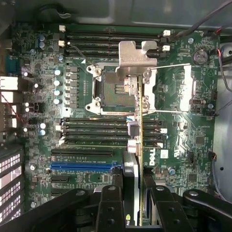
what's the real distance the motherboard at column 185, row 121 to the open CPU socket at column 119, row 89
[mm] Roughly is fine.
roughly 110 millimetres
How much is the distance from pixel column 94, row 176 to pixel column 222, row 170 (mm)? Roughly is fine.
roughly 205 millimetres
How far away from the viewer does the open CPU socket at column 119, row 89 sit (mm)? Roughly is fine.
roughly 277 millimetres
Give me the range from the camera to pixel column 222, row 170. [mm] Roughly is fine.
roughly 300 millimetres
From where this photo was taken, how far away is the motherboard at column 185, row 121 (mm)? Roughly is fine.
roughly 282 millimetres
Guess how far pixel column 222, row 129 is from the lens. [mm] Roughly is fine.
roughly 294 millimetres
